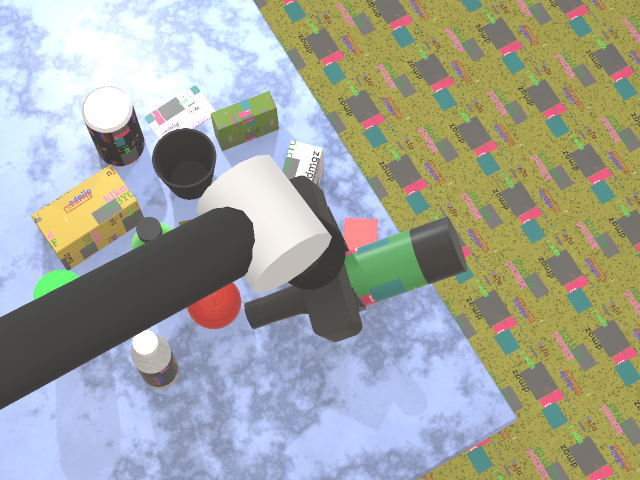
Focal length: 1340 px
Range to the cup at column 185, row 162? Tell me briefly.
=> The depth is 1.82 m.
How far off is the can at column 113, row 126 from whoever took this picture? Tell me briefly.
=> Depth: 1.71 m.
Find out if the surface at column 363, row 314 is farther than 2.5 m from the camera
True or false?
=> false
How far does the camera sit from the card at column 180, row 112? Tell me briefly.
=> Around 1.85 m.
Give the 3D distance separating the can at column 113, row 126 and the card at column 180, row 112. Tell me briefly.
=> Straight line: 0.16 m.
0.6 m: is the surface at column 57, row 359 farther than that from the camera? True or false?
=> true
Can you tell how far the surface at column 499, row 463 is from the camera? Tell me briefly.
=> Depth: 2.63 m.
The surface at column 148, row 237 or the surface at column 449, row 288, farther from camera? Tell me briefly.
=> The surface at column 449, row 288 sits farther back.
